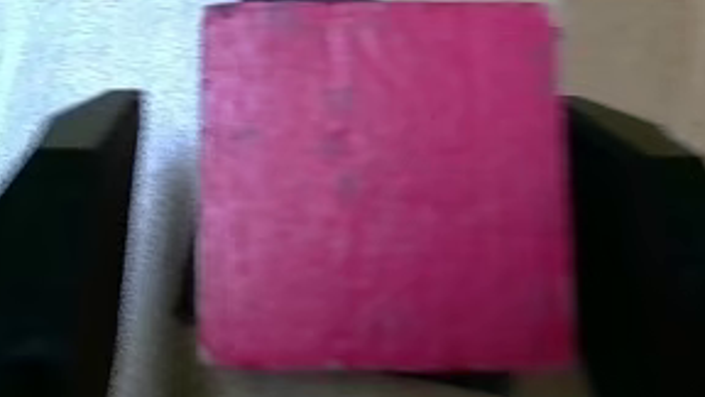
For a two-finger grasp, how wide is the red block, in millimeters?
42mm
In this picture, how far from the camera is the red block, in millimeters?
111mm
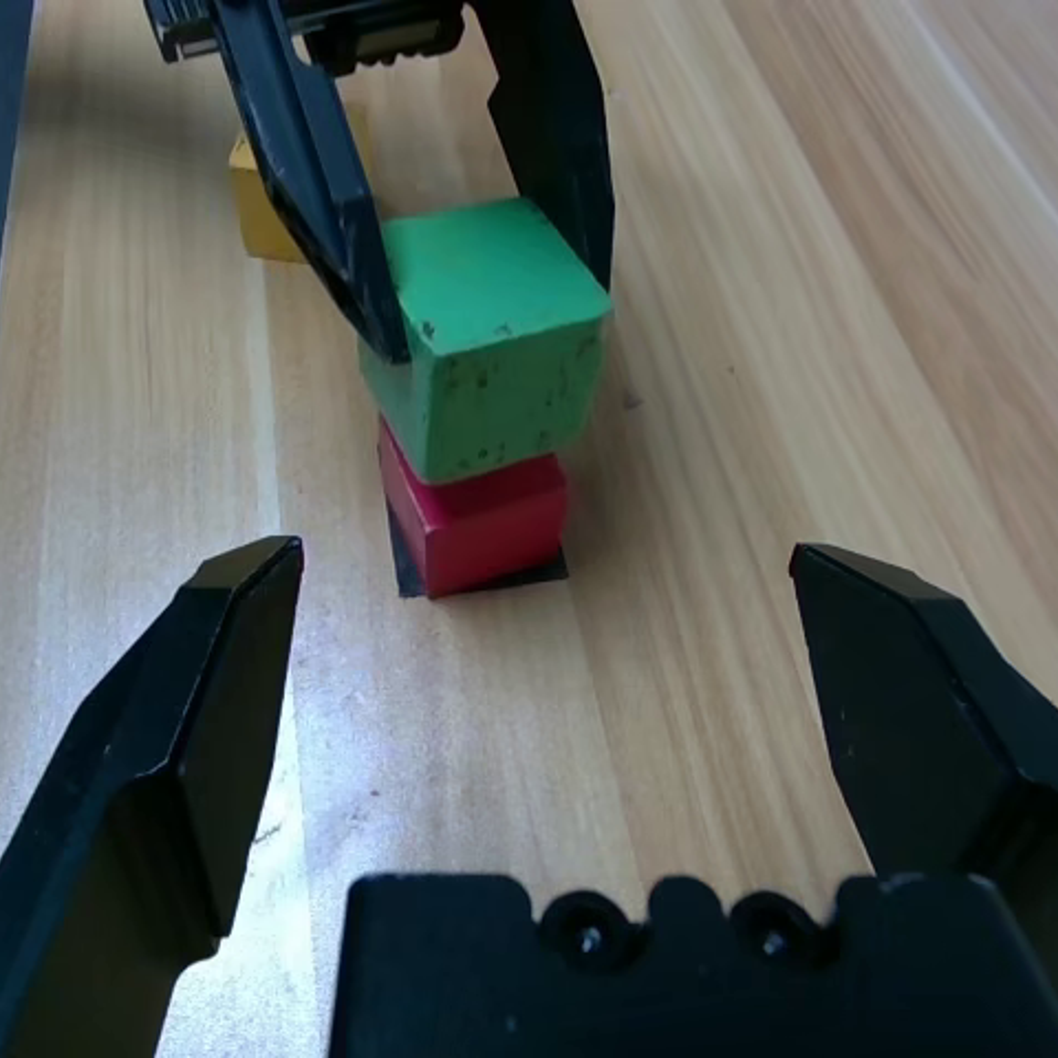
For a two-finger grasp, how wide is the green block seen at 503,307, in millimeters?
57mm
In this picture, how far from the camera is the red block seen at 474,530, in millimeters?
224mm
